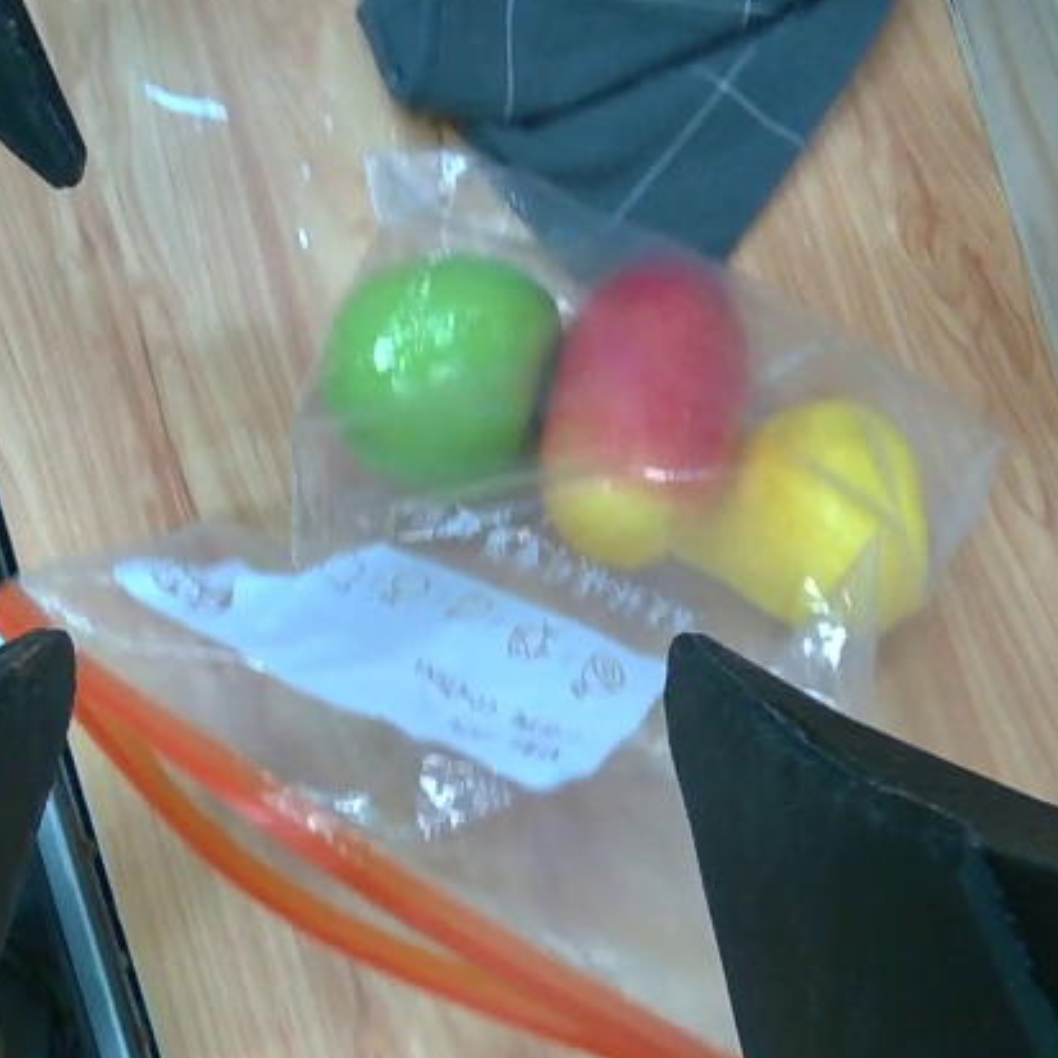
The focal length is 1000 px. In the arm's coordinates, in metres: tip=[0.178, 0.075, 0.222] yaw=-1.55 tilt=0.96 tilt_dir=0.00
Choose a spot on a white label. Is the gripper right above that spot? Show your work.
White label: at (382, 636)
Going straight down, the gripper lands at: (372, 644)
Offset right in the image ~ 0.003 m
Offset up in the image ~ 0.002 m
Image right, in the arm's axes = (cos(yaw), sin(yaw)) = (cos(-1.55), sin(-1.55)) = (0.021, -1.000)
Image up, in the arm's axes = (-sin(yaw), cos(yaw)) = (1.000, 0.021)
Move = offset right * image right + offset up * image up = 0.003 * (0.021, -1.000) + 0.002 * (1.000, 0.021) = (0.002, -0.003) m
Goal = tip + move = (0.178, 0.075) + (0.002, -0.003) = (0.180, 0.072) m
Distance to move = sqrt(0.002**2 + (-0.003)**2) = 0.004 m
Lined up (within 0.02 m)? 0.004 < 0.02, so yes
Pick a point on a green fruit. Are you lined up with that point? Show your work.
Green fruit: at (441, 344)
Going straight down, the gripper lands at: (372, 644)
Offset right in the image ~ 0.020 m
Offset up in the image ~ 0.087 m
Image right, in the arm's axes = (cos(yaw), sin(yaw)) = (cos(-1.55), sin(-1.55)) = (0.021, -1.000)
Image up, in the arm's axes = (-sin(yaw), cos(yaw)) = (1.000, 0.021)
Move = offset right * image right + offset up * image up = 0.020 * (0.021, -1.000) + 0.087 * (1.000, 0.021) = (0.087, -0.018) m
Goal = tip + move = (0.178, 0.075) + (0.087, -0.018) = (0.265, 0.057) m
Distance to move = sqrt(0.087**2 + (-0.018)**2) = 0.089 m
Lined up (within 0.02 m)? 0.089 >= 0.02, so no
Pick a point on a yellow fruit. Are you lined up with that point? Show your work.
Yellow fruit: at (821, 516)
Going straight down, the gripper lands at: (372, 644)
Offset right in the image ~ 0.134 m
Offset up in the image ~ 0.036 m
Image right, in the arm's axes = (cos(yaw), sin(yaw)) = (cos(-1.55), sin(-1.55)) = (0.021, -1.000)
Image up, in the arm's axes = (-sin(yaw), cos(yaw)) = (1.000, 0.021)
Move = offset right * image right + offset up * image up = 0.134 * (0.021, -1.000) + 0.036 * (1.000, 0.021) = (0.039, -0.133) m
Goal = tip + move = (0.178, 0.075) + (0.039, -0.133) = (0.217, -0.058) m
Distance to move = sqrt(0.039**2 + (-0.133)**2) = 0.139 m
Lined up (within 0.02 m)? 0.139 >= 0.02, so no
